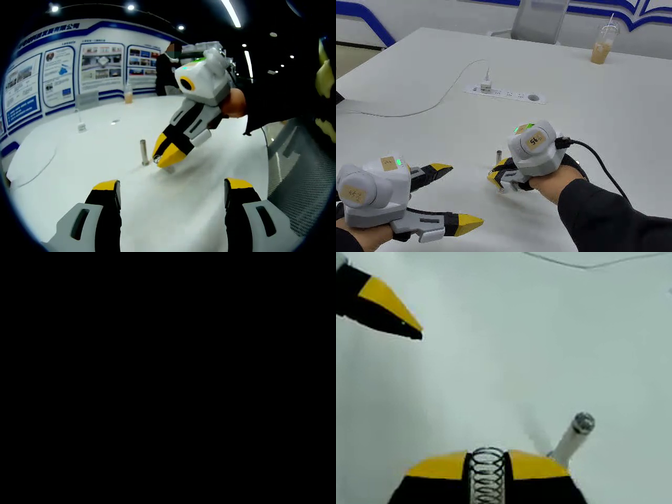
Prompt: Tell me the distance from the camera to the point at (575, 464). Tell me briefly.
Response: Estimated at 16.5 cm.

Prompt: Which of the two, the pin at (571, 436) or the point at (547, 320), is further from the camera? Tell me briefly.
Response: The point at (547, 320), I'd say.

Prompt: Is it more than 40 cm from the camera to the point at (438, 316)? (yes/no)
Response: no

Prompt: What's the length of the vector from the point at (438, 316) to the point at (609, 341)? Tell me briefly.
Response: Looks like 18.2 cm.

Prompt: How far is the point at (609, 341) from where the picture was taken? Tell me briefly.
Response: Around 25.1 cm.

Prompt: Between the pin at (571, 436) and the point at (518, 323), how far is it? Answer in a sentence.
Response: They're about 15.9 cm apart.

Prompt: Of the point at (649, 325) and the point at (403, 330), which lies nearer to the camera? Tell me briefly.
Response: The point at (403, 330), it seems.

